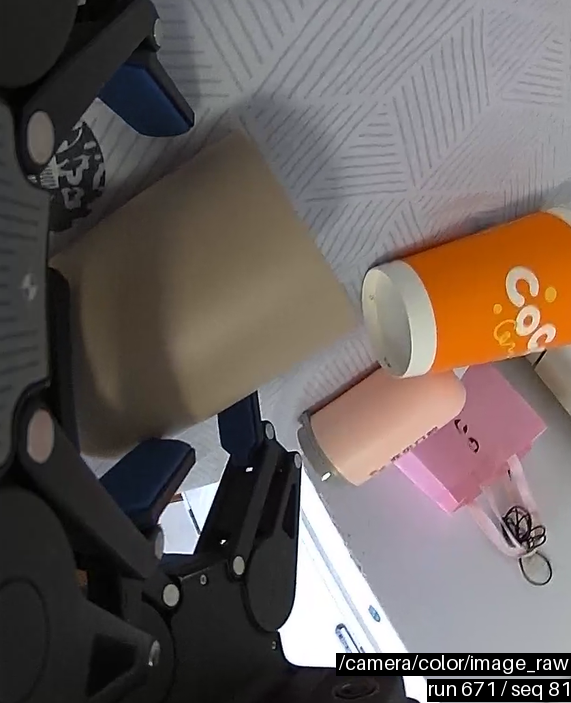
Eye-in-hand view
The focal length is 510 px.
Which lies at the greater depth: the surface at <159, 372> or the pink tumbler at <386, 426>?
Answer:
the pink tumbler at <386, 426>
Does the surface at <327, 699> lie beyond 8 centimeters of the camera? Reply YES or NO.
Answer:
YES
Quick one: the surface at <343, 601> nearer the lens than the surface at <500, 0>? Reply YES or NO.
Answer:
NO
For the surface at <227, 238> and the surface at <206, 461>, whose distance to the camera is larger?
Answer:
the surface at <206, 461>
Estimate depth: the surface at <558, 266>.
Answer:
23.8 centimeters
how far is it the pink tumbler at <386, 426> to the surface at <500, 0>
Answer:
25.9 centimeters
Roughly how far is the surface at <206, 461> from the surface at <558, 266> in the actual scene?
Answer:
26.5 centimeters
